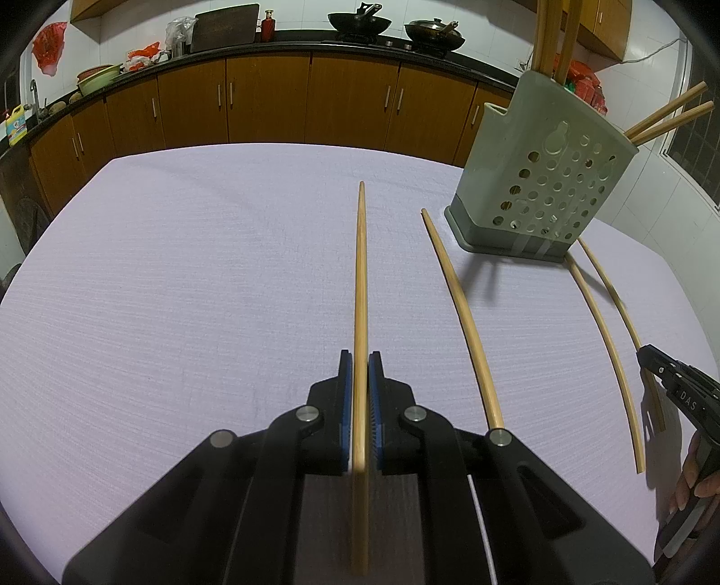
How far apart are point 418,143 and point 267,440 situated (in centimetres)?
141.8

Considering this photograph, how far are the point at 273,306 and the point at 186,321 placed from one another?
0.171 ft

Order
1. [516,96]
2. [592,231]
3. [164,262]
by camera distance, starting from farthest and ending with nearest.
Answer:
[592,231], [164,262], [516,96]

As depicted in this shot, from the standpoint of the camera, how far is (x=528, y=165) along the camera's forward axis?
14.3cm

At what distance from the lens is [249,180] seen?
224mm

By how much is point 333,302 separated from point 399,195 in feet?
0.446

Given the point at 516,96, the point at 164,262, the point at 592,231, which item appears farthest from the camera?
the point at 592,231

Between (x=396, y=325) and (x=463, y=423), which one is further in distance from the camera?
(x=396, y=325)

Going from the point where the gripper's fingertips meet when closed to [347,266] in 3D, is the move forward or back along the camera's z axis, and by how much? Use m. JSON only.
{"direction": "forward", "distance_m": 0.043}

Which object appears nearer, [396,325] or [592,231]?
[396,325]

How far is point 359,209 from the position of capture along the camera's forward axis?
0.210 metres

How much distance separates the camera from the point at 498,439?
0.063m

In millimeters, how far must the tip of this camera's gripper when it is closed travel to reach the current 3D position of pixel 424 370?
35

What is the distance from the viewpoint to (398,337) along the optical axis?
0.482ft

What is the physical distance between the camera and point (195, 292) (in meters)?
0.145

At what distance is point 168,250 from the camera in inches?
6.37

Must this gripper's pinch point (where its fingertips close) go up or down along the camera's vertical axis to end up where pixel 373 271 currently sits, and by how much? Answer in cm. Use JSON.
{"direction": "up", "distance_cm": 4.9}

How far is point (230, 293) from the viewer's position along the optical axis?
0.148 metres

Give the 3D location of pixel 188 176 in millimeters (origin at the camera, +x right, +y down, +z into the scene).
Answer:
(-172, -119, 223)

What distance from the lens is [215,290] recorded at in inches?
5.83

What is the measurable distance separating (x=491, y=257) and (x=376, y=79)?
1.171 m

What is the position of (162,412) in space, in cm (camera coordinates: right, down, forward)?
(-9.5, 5.7, 9.9)

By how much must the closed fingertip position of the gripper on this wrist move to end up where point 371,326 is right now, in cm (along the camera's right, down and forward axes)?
(0.7, -1.7, 1.8)

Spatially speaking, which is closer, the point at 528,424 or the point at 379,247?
the point at 528,424

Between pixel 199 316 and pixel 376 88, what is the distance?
1.260 m

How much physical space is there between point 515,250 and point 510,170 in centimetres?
8.3

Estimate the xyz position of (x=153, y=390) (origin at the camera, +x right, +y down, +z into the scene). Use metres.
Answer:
(-0.104, 0.049, 0.105)
